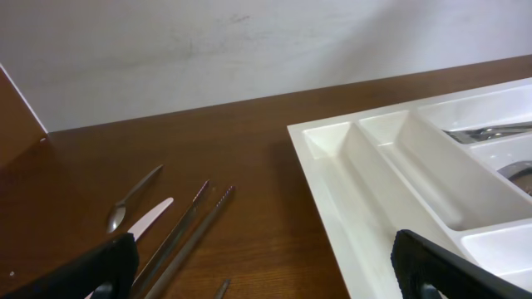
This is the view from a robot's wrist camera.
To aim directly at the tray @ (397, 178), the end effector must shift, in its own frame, down.
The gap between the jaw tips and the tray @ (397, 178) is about 232 millimeters.
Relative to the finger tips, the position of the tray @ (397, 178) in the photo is higher.
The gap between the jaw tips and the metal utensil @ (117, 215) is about 343 millimeters.
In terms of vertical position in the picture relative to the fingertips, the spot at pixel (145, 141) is further up.
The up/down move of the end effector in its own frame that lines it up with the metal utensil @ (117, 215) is 169 millimeters down.
